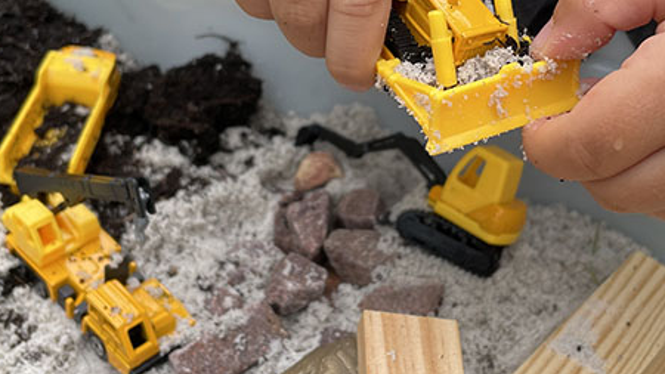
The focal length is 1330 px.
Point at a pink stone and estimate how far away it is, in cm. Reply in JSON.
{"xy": [405, 297], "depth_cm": 35.0}
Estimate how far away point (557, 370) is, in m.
0.324
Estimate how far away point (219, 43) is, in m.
0.407
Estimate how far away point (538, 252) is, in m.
0.366
